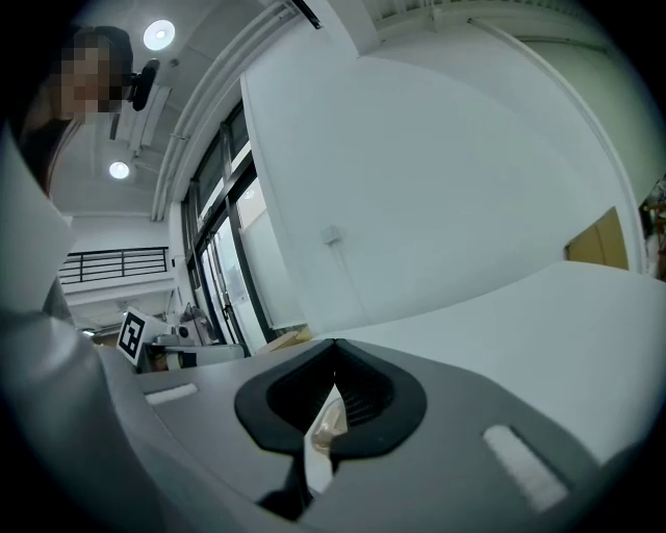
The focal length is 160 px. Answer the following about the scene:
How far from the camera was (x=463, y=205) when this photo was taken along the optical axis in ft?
1.756

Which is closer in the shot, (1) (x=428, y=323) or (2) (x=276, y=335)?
(1) (x=428, y=323)

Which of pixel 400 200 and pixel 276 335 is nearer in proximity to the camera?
pixel 400 200

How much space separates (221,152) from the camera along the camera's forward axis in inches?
78.00

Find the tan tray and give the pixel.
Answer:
(326, 427)

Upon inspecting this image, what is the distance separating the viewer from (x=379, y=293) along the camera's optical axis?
0.736m

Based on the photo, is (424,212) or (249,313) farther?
(249,313)

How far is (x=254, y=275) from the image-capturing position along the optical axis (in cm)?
169.6

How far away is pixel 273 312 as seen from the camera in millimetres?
1597

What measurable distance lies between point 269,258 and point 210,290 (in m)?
1.732

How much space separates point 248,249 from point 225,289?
842 mm

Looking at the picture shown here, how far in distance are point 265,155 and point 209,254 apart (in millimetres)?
2028

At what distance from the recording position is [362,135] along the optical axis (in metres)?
0.702

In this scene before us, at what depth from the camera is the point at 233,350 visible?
0.506 ft

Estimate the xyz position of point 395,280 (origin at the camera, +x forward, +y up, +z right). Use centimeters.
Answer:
(69.7, -8.3, 28.1)

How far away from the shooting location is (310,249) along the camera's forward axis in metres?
0.900

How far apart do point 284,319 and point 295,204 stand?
1.138m

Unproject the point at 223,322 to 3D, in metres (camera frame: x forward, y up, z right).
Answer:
(2.061, -0.932, -1.745)
